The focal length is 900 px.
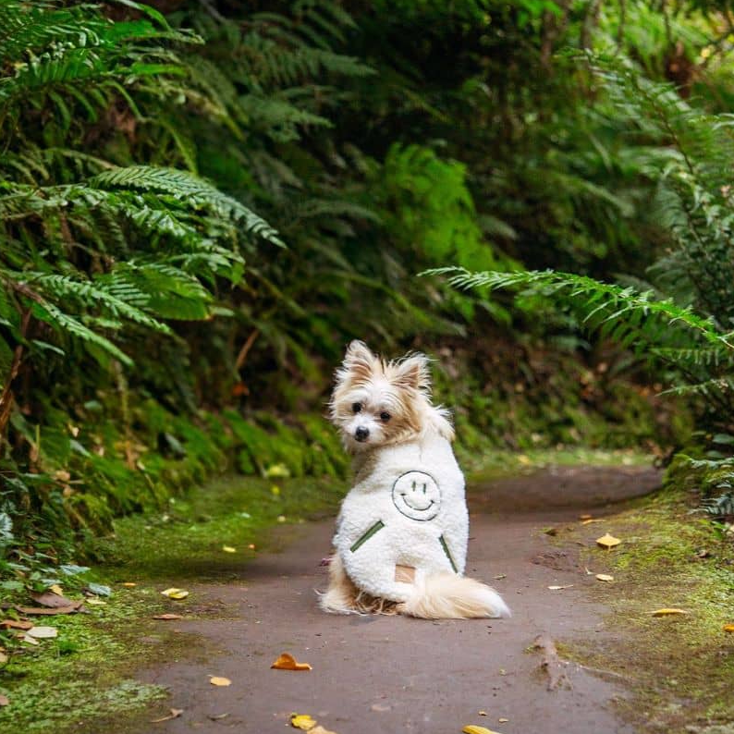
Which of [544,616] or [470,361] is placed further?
[470,361]

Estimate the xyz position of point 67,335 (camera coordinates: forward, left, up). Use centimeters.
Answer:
(543, 180, 19)

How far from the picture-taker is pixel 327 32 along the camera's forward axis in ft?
32.9

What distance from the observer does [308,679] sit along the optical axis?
3.01 m

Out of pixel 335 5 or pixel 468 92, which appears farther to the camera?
pixel 468 92

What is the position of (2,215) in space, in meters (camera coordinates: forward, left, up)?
(4.17, 1.68, 0.70)

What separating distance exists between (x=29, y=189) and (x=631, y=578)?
11.0ft

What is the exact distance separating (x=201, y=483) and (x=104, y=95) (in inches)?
112

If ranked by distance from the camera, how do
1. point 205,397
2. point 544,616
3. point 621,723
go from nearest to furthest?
point 621,723 → point 544,616 → point 205,397

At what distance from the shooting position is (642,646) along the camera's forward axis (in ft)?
10.7

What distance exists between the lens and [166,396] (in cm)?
732

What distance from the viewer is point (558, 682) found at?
2879 mm

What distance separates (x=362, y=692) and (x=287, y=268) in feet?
20.3

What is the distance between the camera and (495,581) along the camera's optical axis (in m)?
4.34

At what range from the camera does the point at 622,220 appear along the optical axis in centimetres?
1203

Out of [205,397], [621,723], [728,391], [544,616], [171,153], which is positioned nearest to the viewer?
[621,723]

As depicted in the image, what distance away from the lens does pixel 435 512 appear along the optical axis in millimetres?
3978

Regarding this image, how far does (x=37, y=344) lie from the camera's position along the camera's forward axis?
4.78 metres

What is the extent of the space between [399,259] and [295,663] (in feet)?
23.4

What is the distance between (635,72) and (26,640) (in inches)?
191

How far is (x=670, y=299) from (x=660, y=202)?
241 cm

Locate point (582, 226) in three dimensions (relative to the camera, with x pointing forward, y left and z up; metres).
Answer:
(12.45, -2.97, 1.93)

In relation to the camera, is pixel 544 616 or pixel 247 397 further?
pixel 247 397
